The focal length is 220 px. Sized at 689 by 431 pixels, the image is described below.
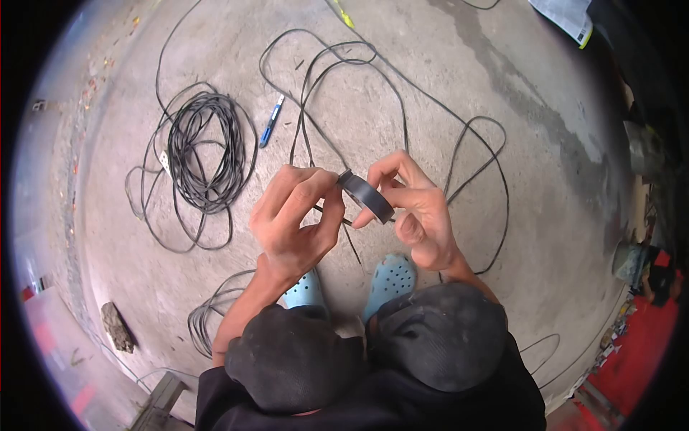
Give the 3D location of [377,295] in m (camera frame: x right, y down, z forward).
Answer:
(0.069, 0.197, 0.557)

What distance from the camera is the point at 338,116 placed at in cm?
52.8

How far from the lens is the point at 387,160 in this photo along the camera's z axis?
8.30 inches

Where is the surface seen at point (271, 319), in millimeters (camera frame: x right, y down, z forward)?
(-74, 93, 184)

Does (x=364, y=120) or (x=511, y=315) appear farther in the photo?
(x=511, y=315)

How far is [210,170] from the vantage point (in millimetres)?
535

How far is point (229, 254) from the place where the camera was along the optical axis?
0.58 metres

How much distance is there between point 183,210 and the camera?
54.5cm

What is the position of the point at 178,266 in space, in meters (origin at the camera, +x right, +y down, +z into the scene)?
(-0.580, 0.157, 0.567)

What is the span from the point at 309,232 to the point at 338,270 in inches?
16.27

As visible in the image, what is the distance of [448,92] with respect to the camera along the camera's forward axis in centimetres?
52.3

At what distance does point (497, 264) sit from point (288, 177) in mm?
720

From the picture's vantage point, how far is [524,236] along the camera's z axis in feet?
1.95

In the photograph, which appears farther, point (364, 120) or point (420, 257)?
point (364, 120)

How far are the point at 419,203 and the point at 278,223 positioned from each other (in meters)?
0.13

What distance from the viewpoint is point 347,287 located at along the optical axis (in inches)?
23.78

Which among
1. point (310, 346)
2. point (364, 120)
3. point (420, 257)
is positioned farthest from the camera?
point (364, 120)

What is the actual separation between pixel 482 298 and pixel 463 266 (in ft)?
0.18

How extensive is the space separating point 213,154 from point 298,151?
259 millimetres

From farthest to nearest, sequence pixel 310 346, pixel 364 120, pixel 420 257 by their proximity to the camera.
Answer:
pixel 364 120, pixel 420 257, pixel 310 346

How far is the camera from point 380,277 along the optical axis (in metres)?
0.56

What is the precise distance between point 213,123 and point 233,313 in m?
0.53
